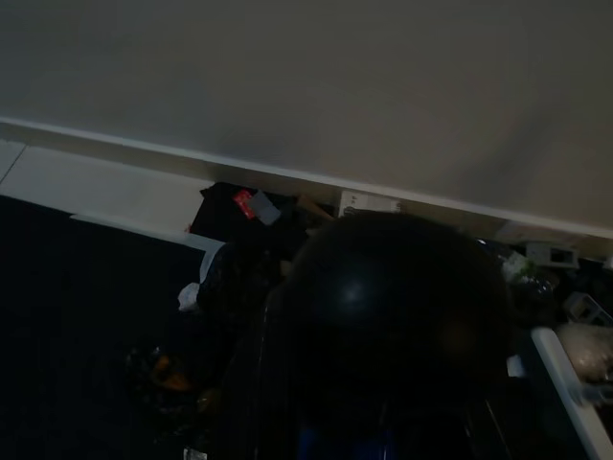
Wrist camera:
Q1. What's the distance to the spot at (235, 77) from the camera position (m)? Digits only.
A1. 0.559

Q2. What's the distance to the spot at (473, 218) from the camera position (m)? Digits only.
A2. 0.699

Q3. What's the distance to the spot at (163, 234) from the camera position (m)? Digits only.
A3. 0.808

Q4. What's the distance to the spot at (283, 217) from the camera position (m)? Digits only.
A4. 0.797

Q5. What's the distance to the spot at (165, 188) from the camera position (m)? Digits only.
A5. 0.851

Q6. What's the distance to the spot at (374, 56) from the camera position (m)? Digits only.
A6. 0.468

